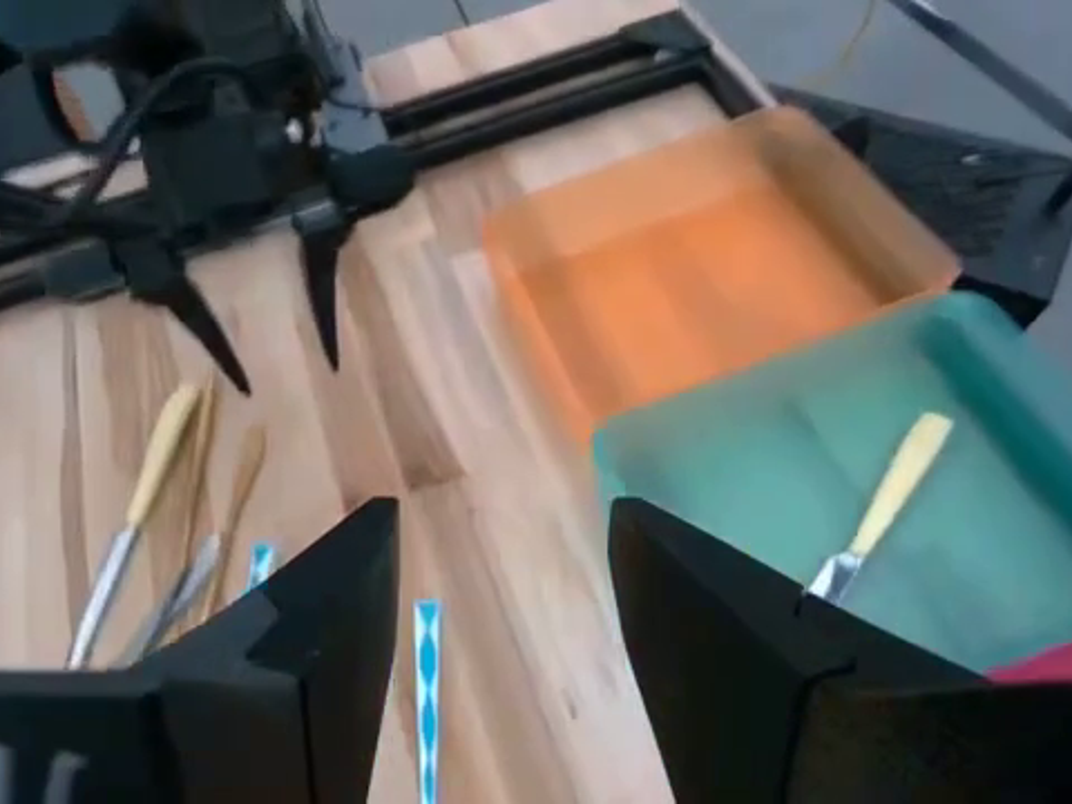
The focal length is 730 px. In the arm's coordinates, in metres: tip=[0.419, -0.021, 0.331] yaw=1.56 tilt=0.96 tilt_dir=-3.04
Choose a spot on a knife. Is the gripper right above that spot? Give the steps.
Knife: pixel (923, 445)
Going straight down, the gripper lands at: (557, 784)
Offset right in the picture ~ 0.239 m
Offset up in the picture ~ 0.181 m
Picture right, in the arm's axes = (cos(yaw), sin(yaw)) = (cos(1.56), sin(1.56)) = (0.011, 1.000)
Picture up, in the arm's axes = (-sin(yaw), cos(yaw)) = (-1.000, 0.011)
Move = offset right * picture right + offset up * picture up = 0.239 * (0.011, 1.000) + 0.181 * (-1.000, 0.011) = (-0.178, 0.241) m
Goal = tip + move = (0.419, -0.021) + (-0.178, 0.241) = (0.241, 0.220) m
Length of the move = sqrt((-0.178)**2 + 0.241**2) = 0.300 m
Lined up (within 0.02 m)? 0.300 >= 0.02, so no
